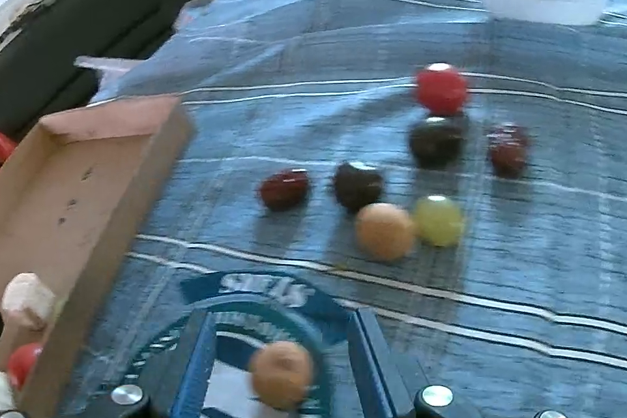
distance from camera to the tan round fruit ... 14.6 cm.
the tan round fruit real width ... 2.5 cm.
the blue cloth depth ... 14.5 cm.
